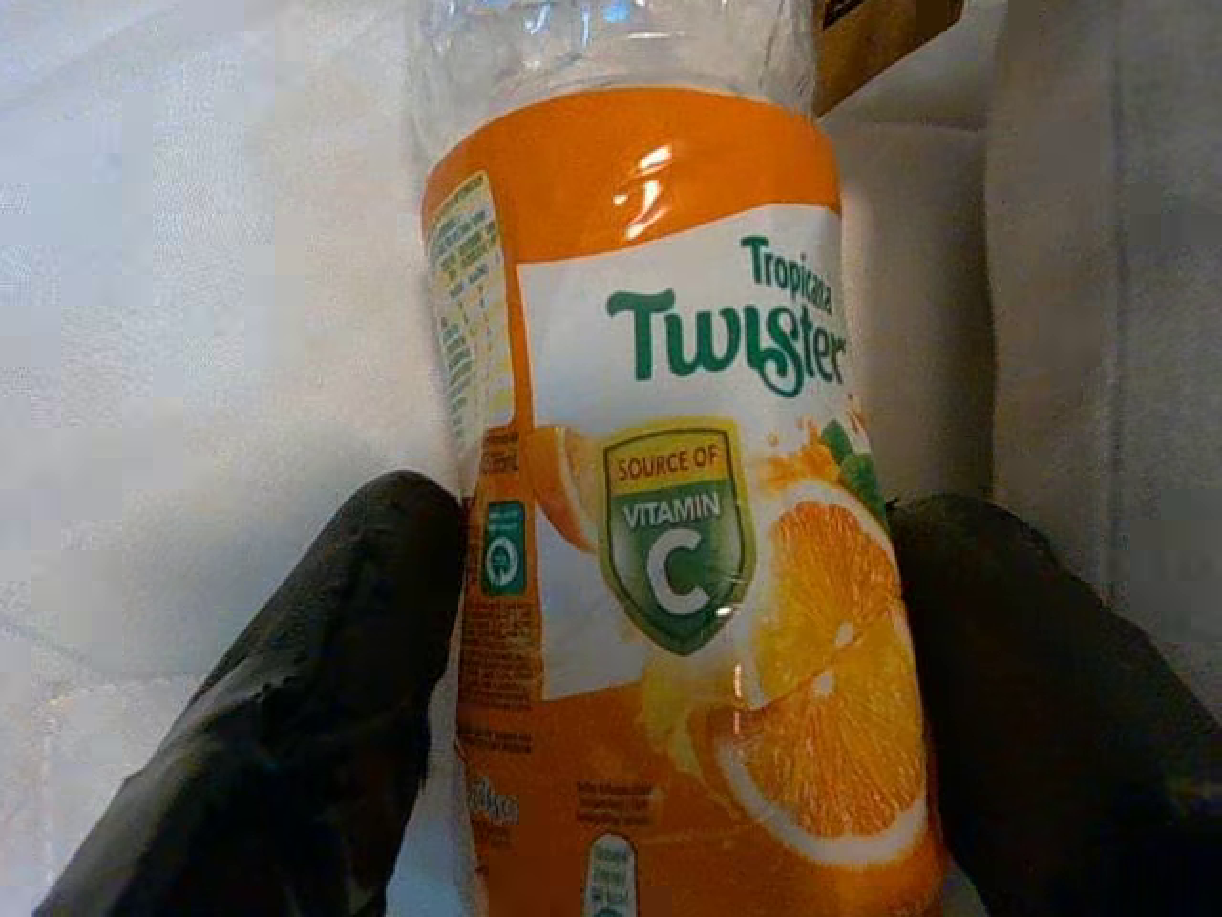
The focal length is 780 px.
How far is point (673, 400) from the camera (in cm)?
7.7
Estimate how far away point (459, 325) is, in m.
0.090
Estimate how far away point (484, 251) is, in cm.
8.6
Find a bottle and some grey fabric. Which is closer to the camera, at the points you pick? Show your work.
Bottle: pixel (694, 730), depth: about 7.0 cm
Grey fabric: pixel (1104, 128), depth: about 9.4 cm
Comparison: 7.0 < 9.4
Closer to the camera: bottle
